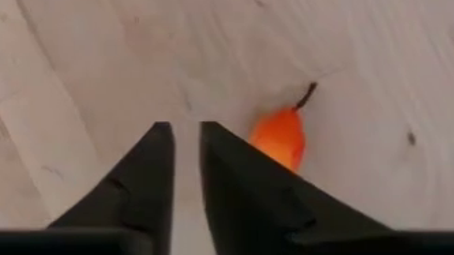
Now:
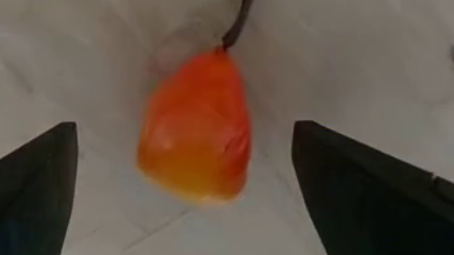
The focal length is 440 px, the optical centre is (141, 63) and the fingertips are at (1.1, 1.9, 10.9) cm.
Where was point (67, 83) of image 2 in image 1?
[211, 108]
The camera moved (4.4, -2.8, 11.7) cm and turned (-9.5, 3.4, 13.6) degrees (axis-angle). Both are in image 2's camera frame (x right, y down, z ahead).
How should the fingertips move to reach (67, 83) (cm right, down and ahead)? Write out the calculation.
Match in image 1: (211, 108)
Lens distortion: small
With the camera's turn undone = (211, 108) rotated by (9.5, -3.4, -13.6) degrees = (185, 21)
Parallax in x = 185 - 67 = 118 px
Pixels from centre = 185 - 141 = 44 px
Depth = (focal length * move right - pixels from centre * move ahead) / parallax = (440 * 4.4 - 44 * 11.7) / 118 = (1936 - 514.8) / 118 = 1421.2 / 118 = 12.0 cm
Right of the camera = (x - centre x) * depth / focal length = (67 - 141) * 12.0 / 440 = -2.0 cm
Down from the camera = (y - centre y) * depth / focal length = (83 - 63) * 12.0 / 440 = 0.5 cm
From the fingertips = (right, down, depth) - fingertips = (-2.0, 0.5, 12.0) - (1.1, 1.9, 10.9) = (-3.1, -1.4, 1.1) cm
Between the fingers? maybe
